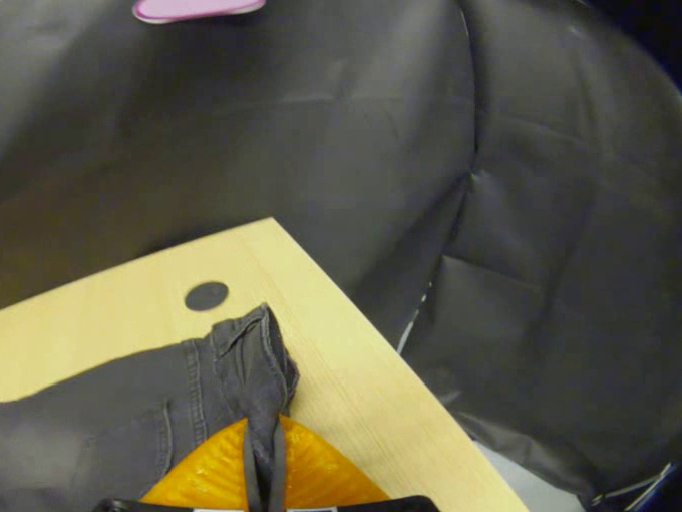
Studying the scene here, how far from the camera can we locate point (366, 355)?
10.60 inches

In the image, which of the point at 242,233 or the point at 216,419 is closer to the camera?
the point at 216,419

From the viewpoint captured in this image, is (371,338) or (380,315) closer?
(371,338)

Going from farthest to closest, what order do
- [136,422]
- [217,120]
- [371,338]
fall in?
[217,120] → [371,338] → [136,422]

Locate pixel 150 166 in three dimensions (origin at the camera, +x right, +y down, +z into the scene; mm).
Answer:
(-236, -141, 351)

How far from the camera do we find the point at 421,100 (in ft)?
1.653

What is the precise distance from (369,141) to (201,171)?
0.890 feet

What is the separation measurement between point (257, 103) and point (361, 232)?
11.92 inches

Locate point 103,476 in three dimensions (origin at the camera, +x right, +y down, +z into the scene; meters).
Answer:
(-0.159, 0.180, 0.130)

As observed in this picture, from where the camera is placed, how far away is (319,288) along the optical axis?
35.5 cm

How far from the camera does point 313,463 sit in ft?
0.306

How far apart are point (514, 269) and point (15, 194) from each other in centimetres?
88.0

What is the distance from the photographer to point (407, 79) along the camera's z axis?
0.473 m

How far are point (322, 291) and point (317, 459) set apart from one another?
0.840 ft

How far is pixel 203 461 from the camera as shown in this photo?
8.4 cm

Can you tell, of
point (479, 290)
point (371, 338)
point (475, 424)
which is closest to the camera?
point (371, 338)

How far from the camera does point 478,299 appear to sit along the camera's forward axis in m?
0.719

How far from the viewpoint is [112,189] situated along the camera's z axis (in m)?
0.333

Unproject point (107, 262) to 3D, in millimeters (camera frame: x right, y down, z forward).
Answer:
(-342, 3, 388)

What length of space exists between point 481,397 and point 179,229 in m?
0.925

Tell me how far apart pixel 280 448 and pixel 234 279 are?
0.956 feet

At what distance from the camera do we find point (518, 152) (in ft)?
1.751
